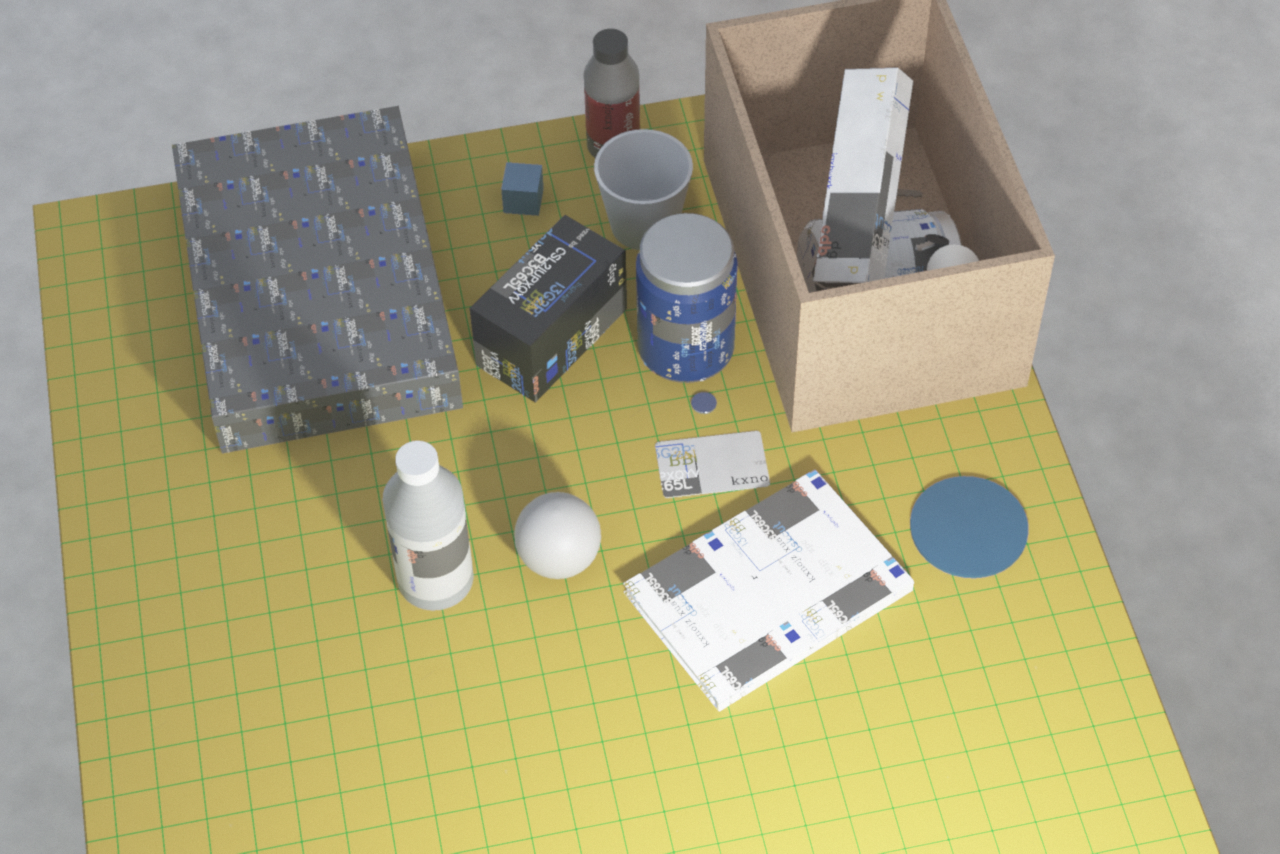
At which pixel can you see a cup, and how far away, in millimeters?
[642,181], 2027 millimeters

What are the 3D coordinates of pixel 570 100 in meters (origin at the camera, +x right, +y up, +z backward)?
(-0.091, 0.425, -3.054)

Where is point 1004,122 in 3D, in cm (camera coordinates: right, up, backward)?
(47.0, 39.3, -302.3)

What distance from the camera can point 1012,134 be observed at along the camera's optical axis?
301.1cm

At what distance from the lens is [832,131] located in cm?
206.5

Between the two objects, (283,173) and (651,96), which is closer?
(283,173)

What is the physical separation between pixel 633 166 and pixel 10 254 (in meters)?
1.191

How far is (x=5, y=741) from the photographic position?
2.528 metres

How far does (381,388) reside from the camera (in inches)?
73.72

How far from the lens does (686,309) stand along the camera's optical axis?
184.4 cm

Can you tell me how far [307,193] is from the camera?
1985 mm

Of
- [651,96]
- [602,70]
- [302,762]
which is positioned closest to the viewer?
[302,762]

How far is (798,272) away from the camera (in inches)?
70.07

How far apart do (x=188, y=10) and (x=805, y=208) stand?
4.594 feet

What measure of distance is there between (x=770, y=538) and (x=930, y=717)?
0.623 feet

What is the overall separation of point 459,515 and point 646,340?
26.0cm

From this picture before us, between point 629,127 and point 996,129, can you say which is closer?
point 996,129

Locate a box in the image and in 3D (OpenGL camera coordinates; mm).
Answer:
[313,280], at (-269, 121, -1931)

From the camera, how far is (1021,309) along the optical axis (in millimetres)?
1835
